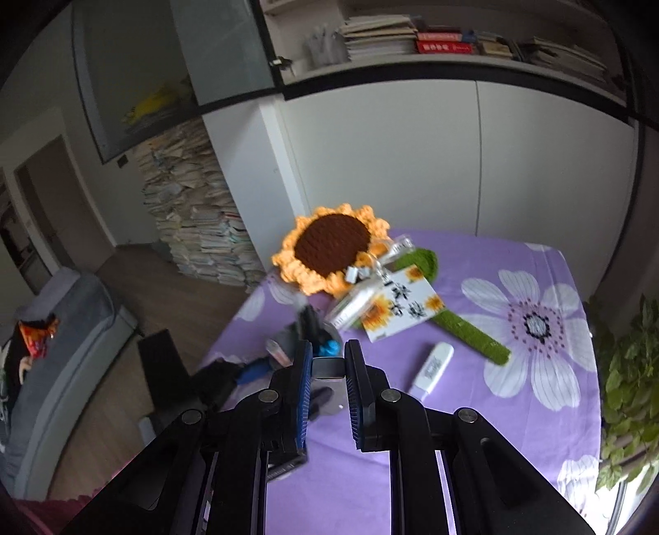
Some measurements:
### How far apart are the spot at (398, 266) and the spot at (324, 237) in real space, point to point?
[A] 12.4cm [B] 6.0cm [C] 53.0cm [D] 25.6cm
[A] 12.4cm

### How far apart are the spot at (533, 324) and the spot at (199, 213) in real space, point to point?
[A] 36.3cm [B] 19.2cm [C] 68.6cm [D] 129.6cm
[D] 129.6cm

### How far apart are the spot at (456, 254) and the spot at (205, 391) in real space, point to point?
[A] 93.4cm [B] 43.4cm [C] 20.1cm [D] 201.3cm
[B] 43.4cm

